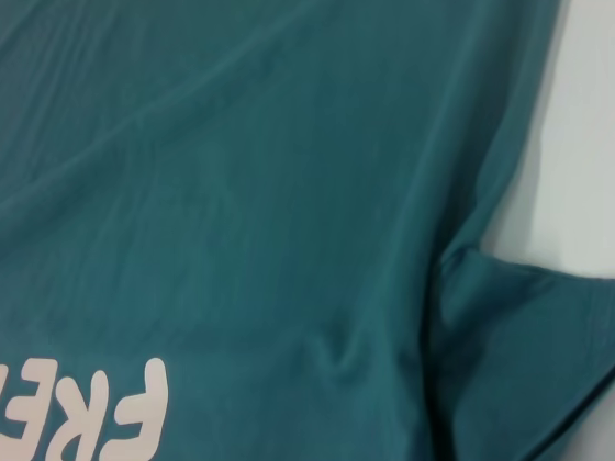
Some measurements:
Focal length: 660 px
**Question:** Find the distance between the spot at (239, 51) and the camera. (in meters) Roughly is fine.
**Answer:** Estimated at 0.40 meters.

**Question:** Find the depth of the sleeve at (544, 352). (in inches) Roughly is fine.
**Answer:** Its depth is about 9 inches.

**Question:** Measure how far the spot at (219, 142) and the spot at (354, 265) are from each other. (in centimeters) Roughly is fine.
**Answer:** It comes to 13 centimeters.

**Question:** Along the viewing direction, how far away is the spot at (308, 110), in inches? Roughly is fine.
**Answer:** Around 14 inches.

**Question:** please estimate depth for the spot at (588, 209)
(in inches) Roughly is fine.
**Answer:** Estimated at 10 inches.

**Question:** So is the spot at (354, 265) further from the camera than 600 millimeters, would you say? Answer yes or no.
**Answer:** No.

